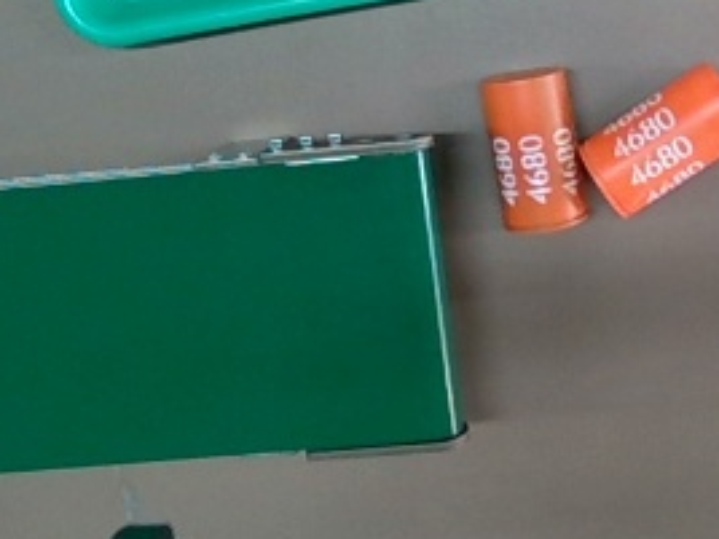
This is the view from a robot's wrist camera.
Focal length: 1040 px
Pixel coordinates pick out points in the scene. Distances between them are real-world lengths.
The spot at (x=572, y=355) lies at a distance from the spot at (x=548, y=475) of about seventy-six millimetres.
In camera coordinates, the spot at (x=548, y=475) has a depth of six hundred seven millimetres.
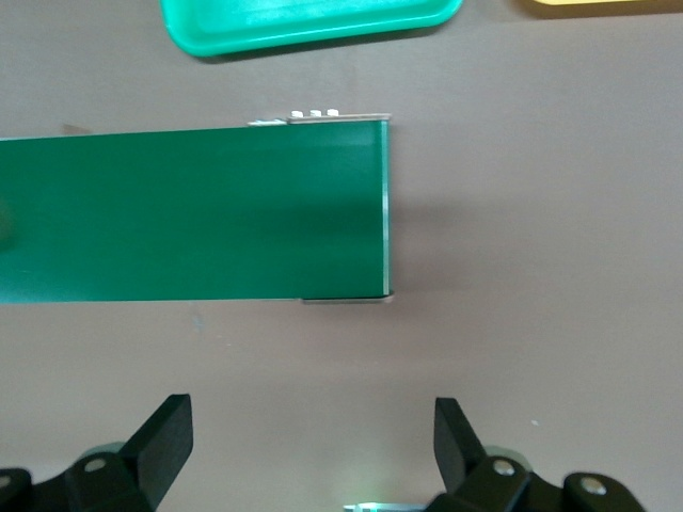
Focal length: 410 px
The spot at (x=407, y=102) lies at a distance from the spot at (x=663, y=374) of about four hundred seven millimetres.
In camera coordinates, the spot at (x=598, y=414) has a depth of four hundred seventy-two millimetres.
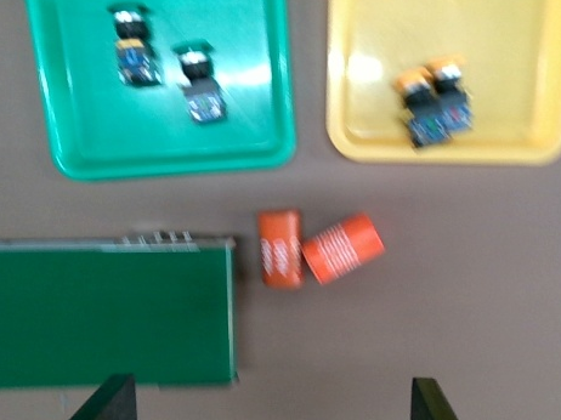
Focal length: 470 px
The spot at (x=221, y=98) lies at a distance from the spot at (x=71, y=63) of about one hundred sixty-four millimetres.
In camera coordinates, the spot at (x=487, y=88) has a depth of five hundred seven millimetres.
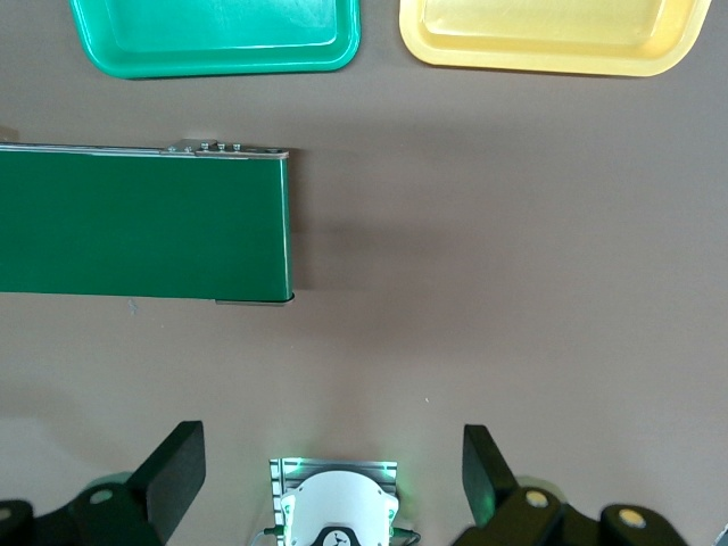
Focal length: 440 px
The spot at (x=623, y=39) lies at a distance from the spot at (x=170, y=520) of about five hundred six millimetres.
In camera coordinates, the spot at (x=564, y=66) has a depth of four hundred two millimetres.
